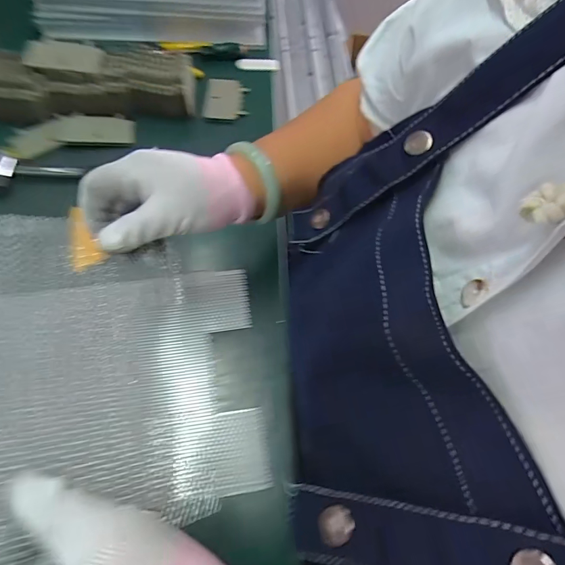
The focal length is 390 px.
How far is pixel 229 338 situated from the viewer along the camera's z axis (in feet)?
1.268

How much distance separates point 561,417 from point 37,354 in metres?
0.352

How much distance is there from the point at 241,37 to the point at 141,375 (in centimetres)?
51.9

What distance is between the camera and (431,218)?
190 mm

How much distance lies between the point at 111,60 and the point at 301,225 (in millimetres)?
407

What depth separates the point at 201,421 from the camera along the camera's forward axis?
0.349 metres

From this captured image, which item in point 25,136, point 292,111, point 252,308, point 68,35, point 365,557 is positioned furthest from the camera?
point 292,111

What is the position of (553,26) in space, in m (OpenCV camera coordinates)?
(0.114, -0.108, 0.158)

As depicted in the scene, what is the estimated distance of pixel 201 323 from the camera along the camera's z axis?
38.8cm

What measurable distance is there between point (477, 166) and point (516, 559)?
15.5 cm

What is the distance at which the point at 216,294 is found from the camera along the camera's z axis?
39.7 cm

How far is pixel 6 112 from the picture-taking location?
0.475m

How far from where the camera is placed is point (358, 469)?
0.711ft

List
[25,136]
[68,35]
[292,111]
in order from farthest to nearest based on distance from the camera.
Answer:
[292,111], [68,35], [25,136]

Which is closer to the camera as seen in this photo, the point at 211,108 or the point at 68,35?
the point at 211,108

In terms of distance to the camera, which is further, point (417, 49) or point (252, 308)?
point (252, 308)

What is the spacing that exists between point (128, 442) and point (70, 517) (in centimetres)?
16.6

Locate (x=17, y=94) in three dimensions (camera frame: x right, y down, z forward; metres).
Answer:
(-0.327, -0.233, 0.456)

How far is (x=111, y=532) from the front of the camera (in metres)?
0.172

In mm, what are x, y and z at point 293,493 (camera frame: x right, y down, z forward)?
(5, 100, 195)

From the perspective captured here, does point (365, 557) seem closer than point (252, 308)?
Yes

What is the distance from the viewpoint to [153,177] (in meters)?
0.268

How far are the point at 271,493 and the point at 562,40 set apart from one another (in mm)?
344
